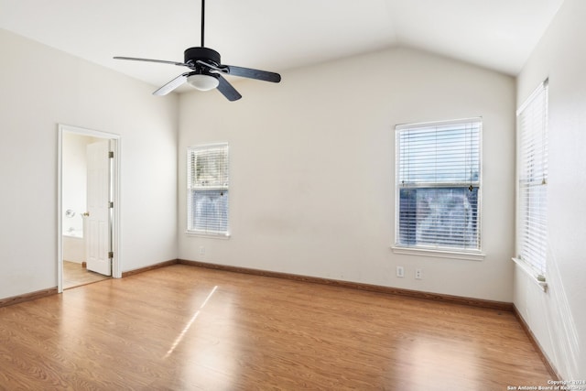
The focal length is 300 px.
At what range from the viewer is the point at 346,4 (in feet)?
9.62

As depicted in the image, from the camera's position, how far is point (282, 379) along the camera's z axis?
6.84 ft

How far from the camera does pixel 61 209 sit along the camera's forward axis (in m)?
3.95

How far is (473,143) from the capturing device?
3.48m

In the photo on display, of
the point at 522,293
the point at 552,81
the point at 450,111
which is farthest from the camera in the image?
the point at 450,111

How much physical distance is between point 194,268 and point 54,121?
295 cm

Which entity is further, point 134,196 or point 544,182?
point 134,196

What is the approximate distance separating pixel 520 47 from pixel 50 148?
529cm

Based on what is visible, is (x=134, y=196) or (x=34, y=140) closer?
(x=34, y=140)

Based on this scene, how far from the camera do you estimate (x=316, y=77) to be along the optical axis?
14.3 feet

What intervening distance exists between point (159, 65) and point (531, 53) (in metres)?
4.47

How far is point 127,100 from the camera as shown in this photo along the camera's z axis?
475 centimetres

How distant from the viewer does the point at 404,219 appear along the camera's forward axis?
3842mm

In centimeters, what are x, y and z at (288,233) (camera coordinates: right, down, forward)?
(-6, 57, 460)

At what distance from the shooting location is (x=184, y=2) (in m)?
2.90

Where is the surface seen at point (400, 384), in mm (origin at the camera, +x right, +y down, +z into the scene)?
(727, 1275, 2041)

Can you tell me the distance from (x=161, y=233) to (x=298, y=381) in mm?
4106

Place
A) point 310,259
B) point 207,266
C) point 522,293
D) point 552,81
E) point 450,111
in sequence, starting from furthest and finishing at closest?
point 207,266 > point 310,259 > point 450,111 > point 522,293 > point 552,81

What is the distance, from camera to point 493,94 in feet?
11.1

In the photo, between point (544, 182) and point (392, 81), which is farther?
point (392, 81)

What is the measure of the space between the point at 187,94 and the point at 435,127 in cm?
425

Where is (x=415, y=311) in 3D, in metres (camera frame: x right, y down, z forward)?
(1.33, 1.27, 3.30)

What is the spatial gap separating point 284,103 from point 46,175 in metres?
3.28
